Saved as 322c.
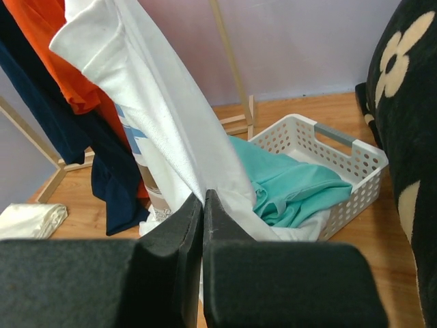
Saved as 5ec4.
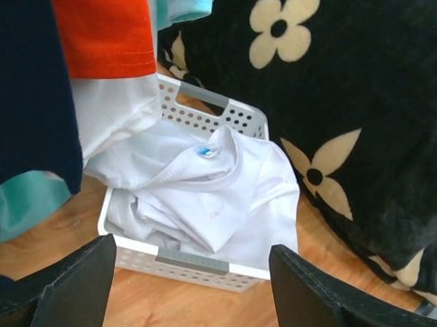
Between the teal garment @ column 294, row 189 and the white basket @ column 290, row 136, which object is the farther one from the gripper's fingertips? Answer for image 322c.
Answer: the white basket
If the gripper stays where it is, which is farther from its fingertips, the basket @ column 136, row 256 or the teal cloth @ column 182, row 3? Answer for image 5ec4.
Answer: the basket
